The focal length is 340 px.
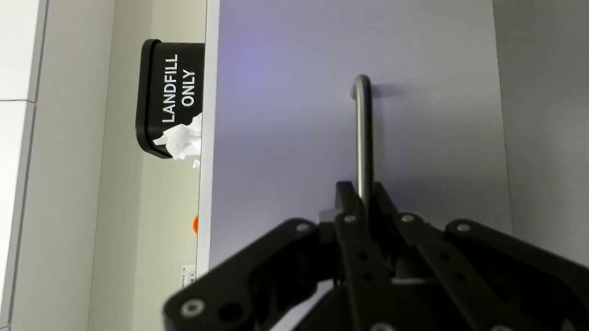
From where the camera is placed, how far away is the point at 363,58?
0.184m

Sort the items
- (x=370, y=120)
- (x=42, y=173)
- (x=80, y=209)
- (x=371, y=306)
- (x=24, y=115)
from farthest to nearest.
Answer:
(x=80, y=209) → (x=42, y=173) → (x=24, y=115) → (x=370, y=120) → (x=371, y=306)

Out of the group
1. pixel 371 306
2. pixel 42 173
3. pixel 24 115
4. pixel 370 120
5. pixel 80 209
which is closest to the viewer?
pixel 371 306

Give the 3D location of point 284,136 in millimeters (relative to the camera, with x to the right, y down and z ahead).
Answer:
(-7, -16, 182)

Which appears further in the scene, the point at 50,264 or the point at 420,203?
the point at 50,264

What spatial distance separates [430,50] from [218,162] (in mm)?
130

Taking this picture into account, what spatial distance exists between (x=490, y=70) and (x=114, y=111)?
3.433ft

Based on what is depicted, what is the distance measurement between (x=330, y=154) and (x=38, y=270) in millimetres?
839

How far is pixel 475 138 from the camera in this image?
17.8 cm

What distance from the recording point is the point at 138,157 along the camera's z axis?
97.9cm

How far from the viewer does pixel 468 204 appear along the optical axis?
0.173m

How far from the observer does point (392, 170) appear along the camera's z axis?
0.579 feet

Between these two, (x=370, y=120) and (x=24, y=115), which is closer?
(x=370, y=120)

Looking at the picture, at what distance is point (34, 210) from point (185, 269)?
15.09 inches

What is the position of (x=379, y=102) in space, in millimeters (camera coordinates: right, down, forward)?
(44, -34, 181)

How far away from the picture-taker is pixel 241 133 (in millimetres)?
182

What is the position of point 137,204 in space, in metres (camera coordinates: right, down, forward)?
(-0.453, 0.110, 0.960)

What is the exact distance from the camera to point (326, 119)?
0.182 m

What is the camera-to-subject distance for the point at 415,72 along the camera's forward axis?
18.2 cm

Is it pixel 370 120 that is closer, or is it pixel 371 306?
pixel 371 306

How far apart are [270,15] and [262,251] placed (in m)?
0.137

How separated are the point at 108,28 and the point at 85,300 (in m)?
0.783

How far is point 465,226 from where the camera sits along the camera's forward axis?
120mm
